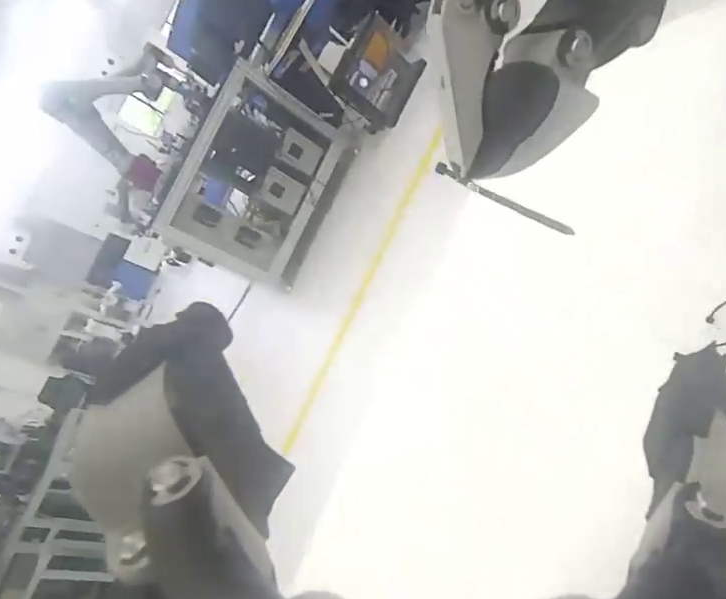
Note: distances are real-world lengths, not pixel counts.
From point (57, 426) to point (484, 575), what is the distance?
4.86 meters

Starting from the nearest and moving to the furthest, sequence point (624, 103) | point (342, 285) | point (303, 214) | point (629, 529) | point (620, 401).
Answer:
point (629, 529) < point (620, 401) < point (624, 103) < point (342, 285) < point (303, 214)

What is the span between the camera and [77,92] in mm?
3323

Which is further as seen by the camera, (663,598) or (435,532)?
(435,532)

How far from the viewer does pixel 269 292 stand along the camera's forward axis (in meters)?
3.84

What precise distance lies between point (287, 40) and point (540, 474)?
10.939ft

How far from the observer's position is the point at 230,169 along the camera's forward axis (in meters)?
3.48

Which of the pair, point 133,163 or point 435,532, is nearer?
point 435,532

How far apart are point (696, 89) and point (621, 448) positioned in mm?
322

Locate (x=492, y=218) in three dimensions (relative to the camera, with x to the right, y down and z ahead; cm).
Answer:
(16.5, -9.7, 54.0)

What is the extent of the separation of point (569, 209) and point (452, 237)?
0.19m

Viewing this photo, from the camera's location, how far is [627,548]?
250 millimetres

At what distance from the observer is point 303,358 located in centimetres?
273.5

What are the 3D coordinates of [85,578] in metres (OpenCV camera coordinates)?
(-1.853, 1.960, 3.350)

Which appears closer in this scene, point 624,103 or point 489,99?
point 489,99

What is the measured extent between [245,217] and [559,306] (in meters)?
3.26

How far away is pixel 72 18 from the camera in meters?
5.12

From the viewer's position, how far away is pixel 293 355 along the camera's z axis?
9.457ft

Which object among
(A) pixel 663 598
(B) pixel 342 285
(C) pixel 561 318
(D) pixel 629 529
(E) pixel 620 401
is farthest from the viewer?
(B) pixel 342 285

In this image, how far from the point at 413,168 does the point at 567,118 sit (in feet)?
8.21

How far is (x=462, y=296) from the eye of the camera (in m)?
0.52

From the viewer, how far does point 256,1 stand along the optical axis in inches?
113.85

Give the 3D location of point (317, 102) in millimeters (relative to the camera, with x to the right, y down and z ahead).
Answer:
(-252, -1332, 3357)
